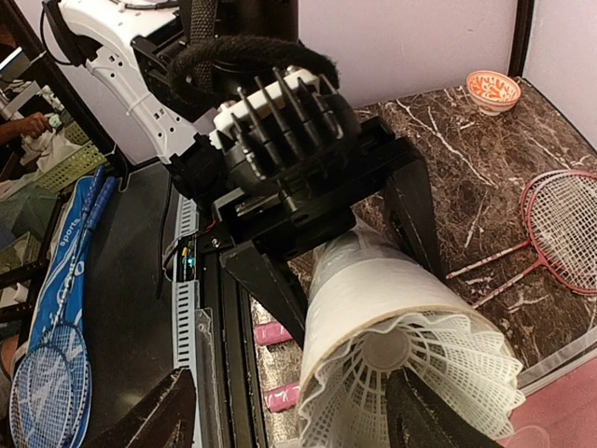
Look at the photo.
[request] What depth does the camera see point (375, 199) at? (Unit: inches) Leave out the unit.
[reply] 19.4
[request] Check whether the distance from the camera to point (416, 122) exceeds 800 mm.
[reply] No.
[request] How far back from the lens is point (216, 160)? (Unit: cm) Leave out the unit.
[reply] 46.0
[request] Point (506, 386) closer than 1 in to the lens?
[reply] No.
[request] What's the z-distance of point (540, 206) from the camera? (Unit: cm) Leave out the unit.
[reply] 39.5
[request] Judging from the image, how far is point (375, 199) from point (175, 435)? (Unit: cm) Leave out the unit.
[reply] 46.0
